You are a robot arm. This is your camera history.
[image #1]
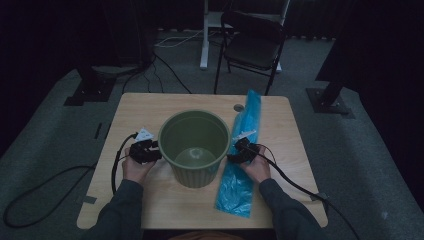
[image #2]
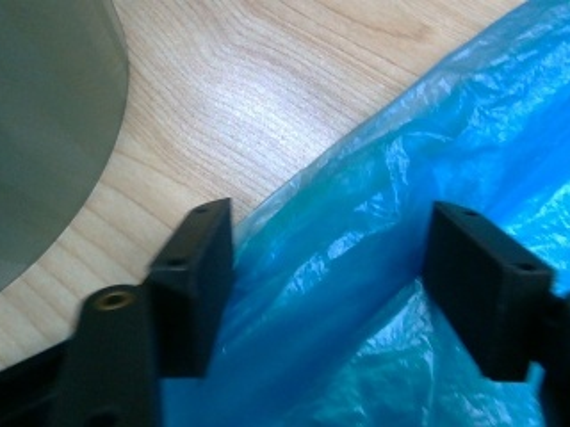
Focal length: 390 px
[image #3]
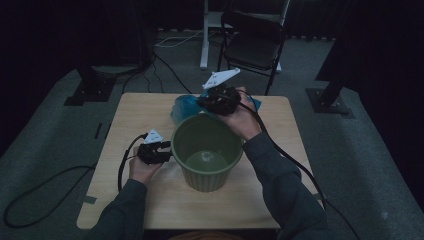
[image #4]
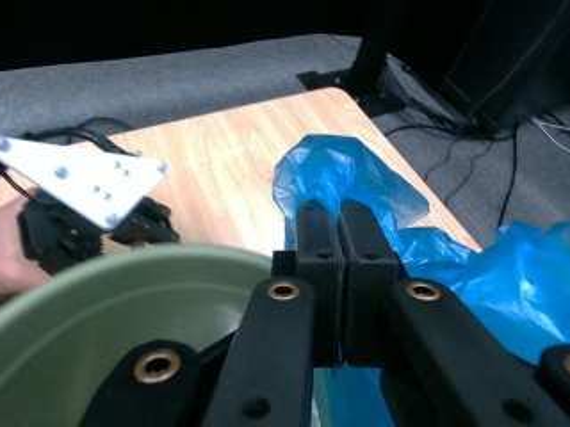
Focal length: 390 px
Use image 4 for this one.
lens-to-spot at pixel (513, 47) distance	1233 millimeters.
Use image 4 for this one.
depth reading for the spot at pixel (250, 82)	1582 millimeters.
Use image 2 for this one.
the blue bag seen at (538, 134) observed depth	95 millimeters.
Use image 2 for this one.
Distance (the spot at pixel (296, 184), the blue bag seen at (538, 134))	64 millimeters.
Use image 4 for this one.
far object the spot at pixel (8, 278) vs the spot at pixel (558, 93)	The spot at pixel (558, 93).
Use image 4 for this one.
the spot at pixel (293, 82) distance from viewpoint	1626 millimeters.
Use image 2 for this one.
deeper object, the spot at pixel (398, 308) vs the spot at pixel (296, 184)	The spot at pixel (296, 184).
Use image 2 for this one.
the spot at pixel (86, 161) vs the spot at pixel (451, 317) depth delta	28 millimeters.
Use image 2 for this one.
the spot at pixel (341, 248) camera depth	89 millimeters.
